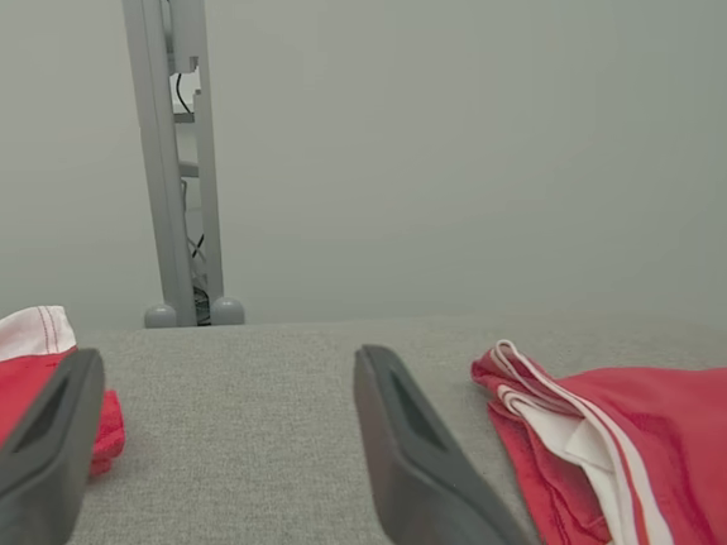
[request] Is the spot at pixel 38,473 nearer the camera than the spot at pixel 266,92 is? Write 1 for yes and 0 for no.
[reply] 1
[request] is the spot at pixel 720,1 nearer to camera compared to the spot at pixel 65,30
Write 1 for yes and 0 for no.
[reply] 0
[request] Given the spot at pixel 220,213 and the spot at pixel 62,517, return the one closer to the camera.
[reply] The spot at pixel 62,517 is closer to the camera.
[request] What depth would a depth sensor at the camera report for the spot at pixel 669,19?
[reply] Close to 63.4 cm.
